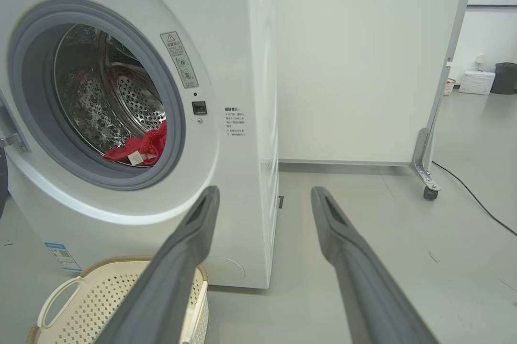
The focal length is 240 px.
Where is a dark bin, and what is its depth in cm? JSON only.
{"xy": [508, 70], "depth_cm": 204.7}
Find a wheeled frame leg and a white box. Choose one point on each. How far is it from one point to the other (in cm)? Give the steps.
Wheeled frame leg: pixel (431, 189), depth ~ 82.5 cm
White box: pixel (476, 84), depth ~ 220.5 cm
Offset in the image plane ~ 178.7 cm
Depth offset = 220.5 - 82.5 = 138.0 cm
Total distance = sqrt(offset in the image plane**2 + depth offset**2) = sqrt(178.7**2 + 138.0**2) = 225.8 cm
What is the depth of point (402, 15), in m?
0.697
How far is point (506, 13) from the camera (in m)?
2.010
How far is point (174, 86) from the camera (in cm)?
35.2
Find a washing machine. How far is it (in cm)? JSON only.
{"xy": [86, 75], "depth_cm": 59.9}
